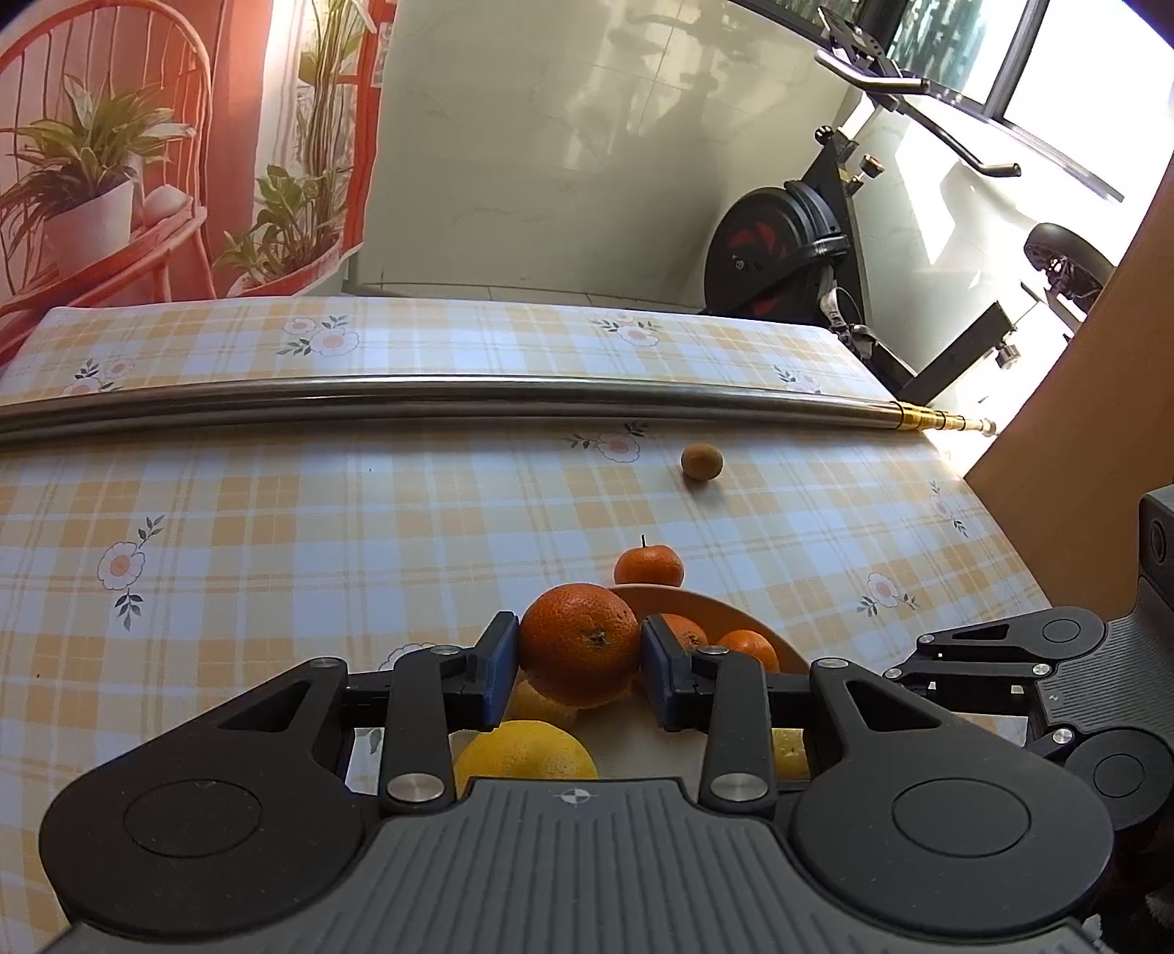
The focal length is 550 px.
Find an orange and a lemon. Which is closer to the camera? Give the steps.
Orange: at (580, 634), depth ≈ 13.8 cm
Lemon: at (523, 746), depth ≈ 17.8 cm
Depths: 13.8 < 17.8
Closer: orange
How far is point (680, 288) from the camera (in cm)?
164.0
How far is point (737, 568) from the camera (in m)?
0.331
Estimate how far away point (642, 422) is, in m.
0.403
